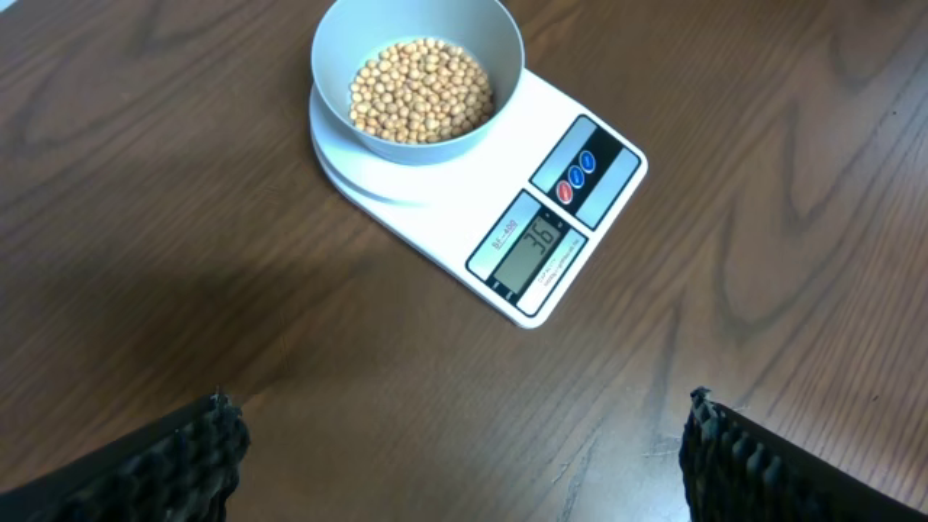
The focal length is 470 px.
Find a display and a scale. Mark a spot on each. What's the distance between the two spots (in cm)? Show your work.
Display: pixel (529, 253), depth ≈ 30.5 cm
Scale: pixel (503, 212), depth ≈ 30.8 cm
Difference across the image ≈ 3.1 cm
Depth difference = 30.8 − 30.5 = 0.3 cm
Straight-line distance = √(difference across the image² + depth difference²) = √(3.1² + 0.3²) = 3.1 cm
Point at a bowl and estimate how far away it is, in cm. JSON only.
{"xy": [366, 23], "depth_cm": 29.3}
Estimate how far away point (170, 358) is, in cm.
29.3
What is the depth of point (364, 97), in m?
0.298
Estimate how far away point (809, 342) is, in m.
0.317
